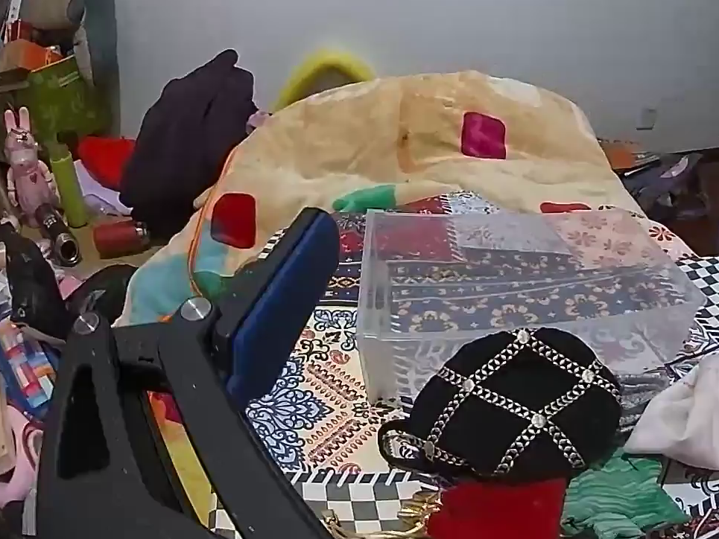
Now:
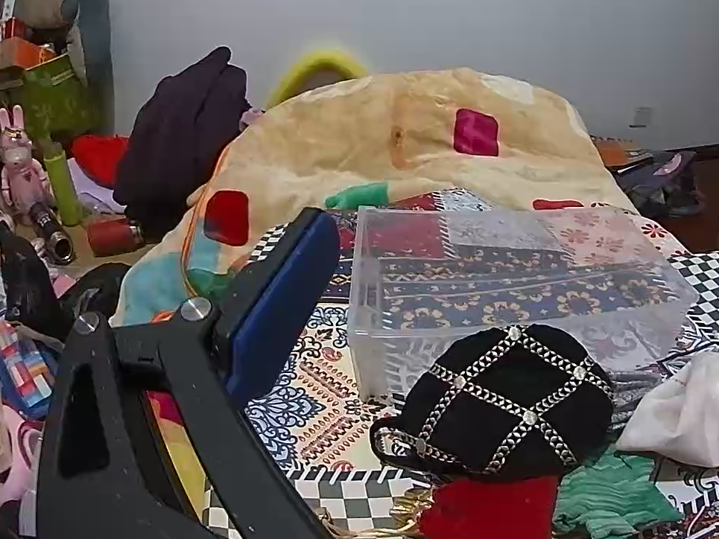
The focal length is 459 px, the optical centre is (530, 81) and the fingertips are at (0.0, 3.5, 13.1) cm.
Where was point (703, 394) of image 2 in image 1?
[711, 397]
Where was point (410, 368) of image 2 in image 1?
[419, 371]
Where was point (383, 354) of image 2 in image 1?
[391, 357]
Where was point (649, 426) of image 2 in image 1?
[657, 428]
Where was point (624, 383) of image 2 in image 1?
[631, 385]
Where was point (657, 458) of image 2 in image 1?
[665, 460]
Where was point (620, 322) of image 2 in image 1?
[627, 325]
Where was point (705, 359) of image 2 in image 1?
[712, 362]
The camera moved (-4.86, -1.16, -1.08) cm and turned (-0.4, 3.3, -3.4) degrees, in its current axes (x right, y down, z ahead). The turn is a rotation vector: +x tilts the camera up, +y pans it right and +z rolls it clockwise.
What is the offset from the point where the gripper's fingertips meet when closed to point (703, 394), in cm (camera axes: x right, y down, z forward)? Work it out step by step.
Match in image 1: (711, 397)
Lens distortion: too large to triangulate
Estimated depth ≈ 23.5 cm
Right of the camera ≈ 11.4 cm
Down from the camera ≈ 20.7 cm
Offset = (right, down, depth) − fingertips = (11.4, 20.7, 23.5) − (0.0, 3.5, 13.1) = (11.4, 17.2, 10.4) cm
Is that point where the fingertips would close? no
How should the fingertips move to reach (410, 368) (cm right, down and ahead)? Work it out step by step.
Match in image 1: (419, 371)
Lens distortion: too large to triangulate
Estimated depth ≈ 25.6 cm
Right of the camera ≈ -8.0 cm
Down from the camera ≈ 19.3 cm
Offset = (right, down, depth) − fingertips = (-8.0, 19.3, 25.6) − (0.0, 3.5, 13.1) = (-8.0, 15.8, 12.5) cm
Is that point where the fingertips would close? no
